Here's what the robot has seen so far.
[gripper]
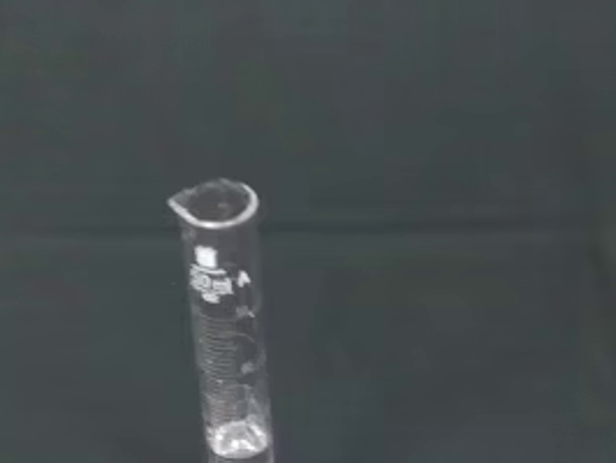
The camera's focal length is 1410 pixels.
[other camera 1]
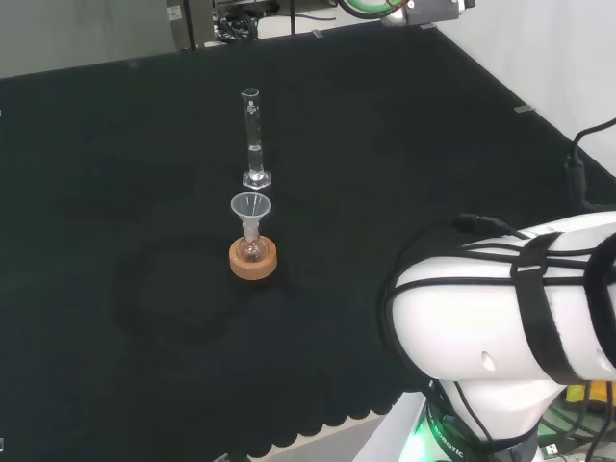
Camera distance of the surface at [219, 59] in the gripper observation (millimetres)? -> 939
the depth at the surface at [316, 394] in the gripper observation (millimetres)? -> 690
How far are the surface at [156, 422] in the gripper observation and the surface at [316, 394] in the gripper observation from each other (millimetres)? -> 78
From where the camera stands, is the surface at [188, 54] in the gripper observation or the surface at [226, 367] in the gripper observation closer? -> surface at [226, 367] in the gripper observation
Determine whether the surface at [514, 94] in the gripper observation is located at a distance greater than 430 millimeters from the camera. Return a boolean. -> True
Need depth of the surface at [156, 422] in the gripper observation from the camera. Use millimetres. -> 680
